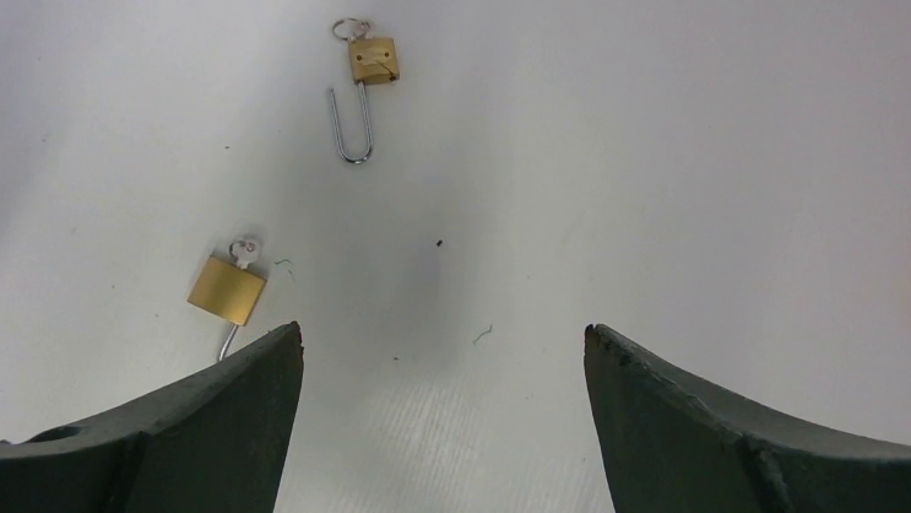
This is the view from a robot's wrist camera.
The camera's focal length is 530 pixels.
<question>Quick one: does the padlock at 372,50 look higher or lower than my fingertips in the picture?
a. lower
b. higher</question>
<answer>b.</answer>
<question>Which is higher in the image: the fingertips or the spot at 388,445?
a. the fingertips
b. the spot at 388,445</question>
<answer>a.</answer>
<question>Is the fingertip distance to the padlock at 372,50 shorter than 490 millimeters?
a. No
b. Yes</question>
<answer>b.</answer>
